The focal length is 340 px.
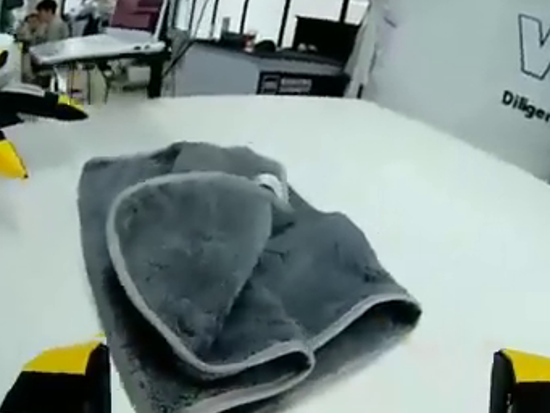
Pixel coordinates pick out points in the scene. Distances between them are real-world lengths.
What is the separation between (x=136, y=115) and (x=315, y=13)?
4.015 metres

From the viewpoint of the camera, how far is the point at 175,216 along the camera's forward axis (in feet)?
0.736

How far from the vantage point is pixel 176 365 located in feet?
0.516

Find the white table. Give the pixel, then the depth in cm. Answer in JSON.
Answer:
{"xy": [484, 263], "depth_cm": 34.3}

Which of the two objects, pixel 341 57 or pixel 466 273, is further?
pixel 341 57

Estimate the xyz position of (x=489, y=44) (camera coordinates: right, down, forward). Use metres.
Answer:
(1.628, -1.240, 2.013)

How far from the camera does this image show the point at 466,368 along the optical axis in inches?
8.27

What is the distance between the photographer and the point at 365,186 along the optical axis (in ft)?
1.574

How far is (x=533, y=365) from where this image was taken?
7.4 centimetres

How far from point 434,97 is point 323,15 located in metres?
2.116

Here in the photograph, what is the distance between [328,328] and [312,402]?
52 mm

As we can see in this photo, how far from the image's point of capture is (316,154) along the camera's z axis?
56.4cm

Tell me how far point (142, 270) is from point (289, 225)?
0.485ft

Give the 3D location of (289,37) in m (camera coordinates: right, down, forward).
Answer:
(0.178, -2.305, 4.264)

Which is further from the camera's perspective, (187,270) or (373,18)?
(373,18)

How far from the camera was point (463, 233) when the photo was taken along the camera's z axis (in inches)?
15.82

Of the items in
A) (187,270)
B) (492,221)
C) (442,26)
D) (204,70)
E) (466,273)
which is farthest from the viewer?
(204,70)

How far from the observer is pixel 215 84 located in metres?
2.597
